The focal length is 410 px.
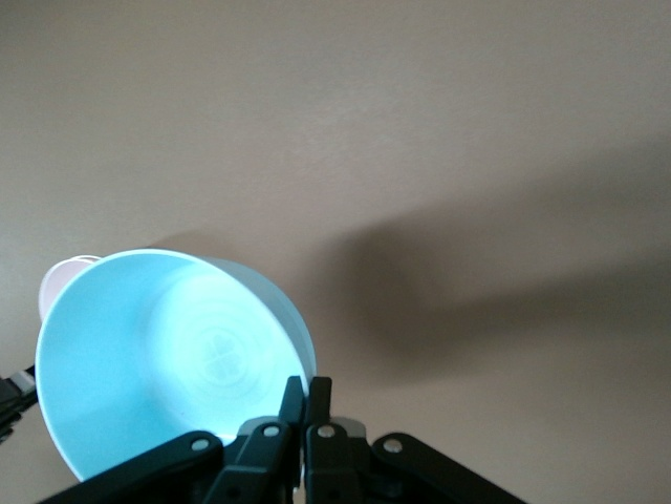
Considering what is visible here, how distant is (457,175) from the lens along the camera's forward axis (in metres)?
0.262

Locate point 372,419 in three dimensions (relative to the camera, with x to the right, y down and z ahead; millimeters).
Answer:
(28, 133, 324)

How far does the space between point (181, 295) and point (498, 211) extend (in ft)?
0.639

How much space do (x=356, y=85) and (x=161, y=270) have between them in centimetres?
17.4

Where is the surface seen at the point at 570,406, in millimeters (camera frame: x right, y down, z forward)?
(157, 103, 271)

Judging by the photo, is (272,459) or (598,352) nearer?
(272,459)

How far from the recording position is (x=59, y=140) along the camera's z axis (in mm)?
366

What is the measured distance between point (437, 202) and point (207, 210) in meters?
0.184

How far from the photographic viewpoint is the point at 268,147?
0.985 ft

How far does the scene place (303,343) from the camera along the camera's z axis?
0.524 feet

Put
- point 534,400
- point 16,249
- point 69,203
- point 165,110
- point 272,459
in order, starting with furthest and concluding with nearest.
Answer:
1. point 16,249
2. point 69,203
3. point 165,110
4. point 534,400
5. point 272,459

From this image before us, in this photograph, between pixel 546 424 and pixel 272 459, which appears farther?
pixel 546 424

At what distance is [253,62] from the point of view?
0.289 metres

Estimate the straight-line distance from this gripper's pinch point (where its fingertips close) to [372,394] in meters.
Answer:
0.168

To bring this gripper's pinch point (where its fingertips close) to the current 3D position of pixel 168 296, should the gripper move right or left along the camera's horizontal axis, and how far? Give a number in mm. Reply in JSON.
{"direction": "left", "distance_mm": 72}

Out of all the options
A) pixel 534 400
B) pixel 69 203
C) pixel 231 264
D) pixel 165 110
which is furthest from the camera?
pixel 69 203

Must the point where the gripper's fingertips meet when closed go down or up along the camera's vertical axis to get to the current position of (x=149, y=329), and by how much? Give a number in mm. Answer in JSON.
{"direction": "up", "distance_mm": 23}

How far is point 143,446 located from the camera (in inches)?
7.23

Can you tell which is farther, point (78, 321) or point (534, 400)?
point (534, 400)

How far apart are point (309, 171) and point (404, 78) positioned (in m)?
0.090

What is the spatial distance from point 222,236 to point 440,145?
184mm

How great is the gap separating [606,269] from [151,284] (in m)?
0.257

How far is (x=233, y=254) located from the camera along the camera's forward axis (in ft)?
1.091

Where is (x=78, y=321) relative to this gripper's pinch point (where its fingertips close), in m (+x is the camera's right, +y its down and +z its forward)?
(-0.099, -0.031, 0.006)

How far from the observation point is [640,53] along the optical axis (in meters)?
0.217

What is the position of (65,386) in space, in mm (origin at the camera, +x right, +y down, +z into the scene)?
(-114, 56, 169)

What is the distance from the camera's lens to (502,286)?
10.55 inches
